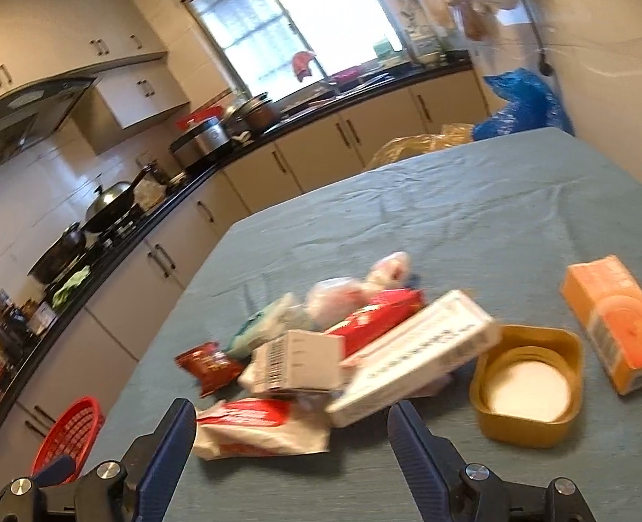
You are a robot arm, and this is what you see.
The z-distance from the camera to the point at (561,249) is 10 in.
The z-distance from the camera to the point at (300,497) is 7 in.
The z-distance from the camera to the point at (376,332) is 9 in.
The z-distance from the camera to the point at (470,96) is 51 in.
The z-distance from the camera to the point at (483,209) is 14 in.
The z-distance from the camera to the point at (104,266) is 38 in.
